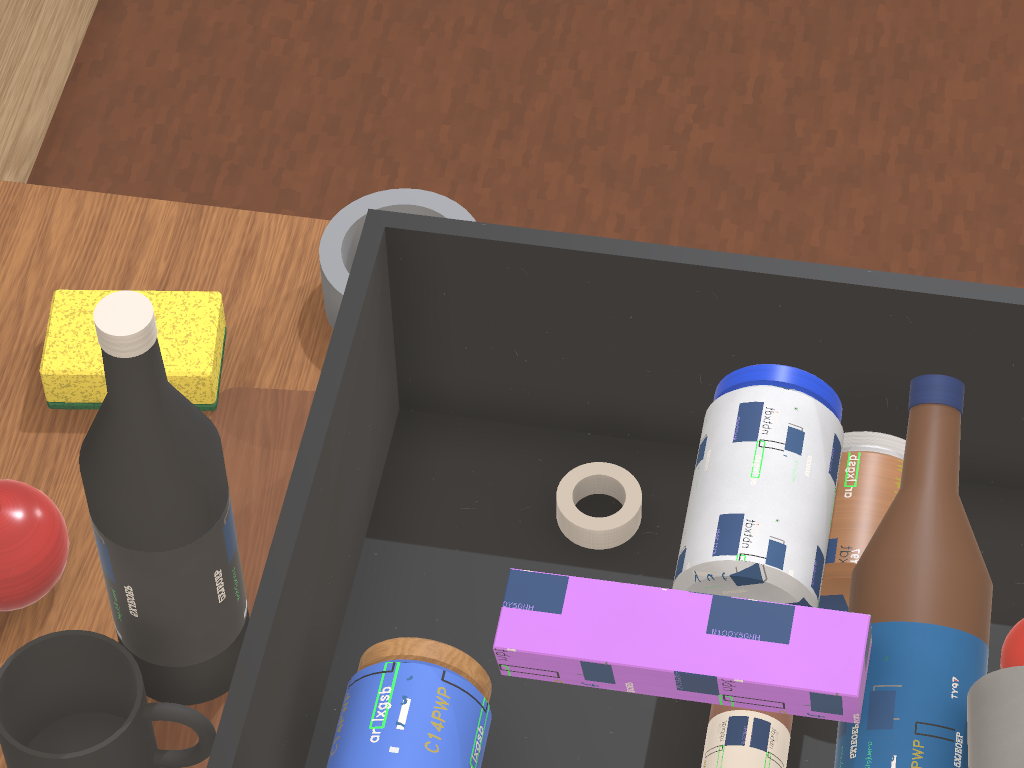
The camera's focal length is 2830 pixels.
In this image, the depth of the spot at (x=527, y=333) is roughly 1.68 m.
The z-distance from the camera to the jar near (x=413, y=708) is 1.52 m.
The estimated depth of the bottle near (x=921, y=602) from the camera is 1.49 m.
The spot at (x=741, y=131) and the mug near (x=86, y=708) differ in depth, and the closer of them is the mug near (x=86, y=708).
